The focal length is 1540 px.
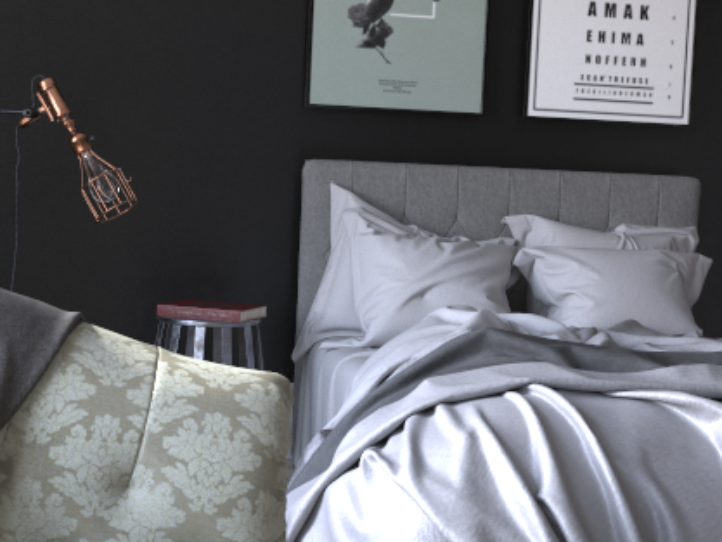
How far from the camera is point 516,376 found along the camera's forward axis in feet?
14.6

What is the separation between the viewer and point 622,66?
6.79 metres

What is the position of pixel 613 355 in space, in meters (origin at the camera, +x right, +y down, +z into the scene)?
(0.77, 0.26, 4.65)

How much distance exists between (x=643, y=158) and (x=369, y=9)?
4.67 feet

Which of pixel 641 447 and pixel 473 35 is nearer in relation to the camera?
pixel 641 447

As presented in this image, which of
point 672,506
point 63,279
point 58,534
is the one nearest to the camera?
point 58,534

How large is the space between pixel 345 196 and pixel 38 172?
1271mm

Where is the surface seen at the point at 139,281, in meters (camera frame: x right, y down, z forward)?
(-0.93, 0.04, 6.50)

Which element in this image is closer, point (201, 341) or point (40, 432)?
point (40, 432)

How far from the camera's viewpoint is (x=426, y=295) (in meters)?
5.98

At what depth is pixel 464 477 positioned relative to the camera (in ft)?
13.1

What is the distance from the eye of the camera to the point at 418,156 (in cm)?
670

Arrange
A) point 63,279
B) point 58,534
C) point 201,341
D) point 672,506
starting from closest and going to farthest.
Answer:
point 58,534 → point 672,506 → point 201,341 → point 63,279

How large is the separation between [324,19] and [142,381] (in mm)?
4175

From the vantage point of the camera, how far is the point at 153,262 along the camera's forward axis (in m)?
6.51

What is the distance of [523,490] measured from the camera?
3918 millimetres

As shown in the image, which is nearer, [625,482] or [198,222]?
[625,482]

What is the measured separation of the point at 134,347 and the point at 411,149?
4165 mm

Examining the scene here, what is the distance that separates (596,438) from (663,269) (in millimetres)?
2315

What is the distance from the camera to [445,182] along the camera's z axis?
6565 millimetres

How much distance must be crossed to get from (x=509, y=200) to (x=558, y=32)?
782mm

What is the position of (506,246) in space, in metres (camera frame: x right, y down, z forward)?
(0.60, -0.10, 6.35)

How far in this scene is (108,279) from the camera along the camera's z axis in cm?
648
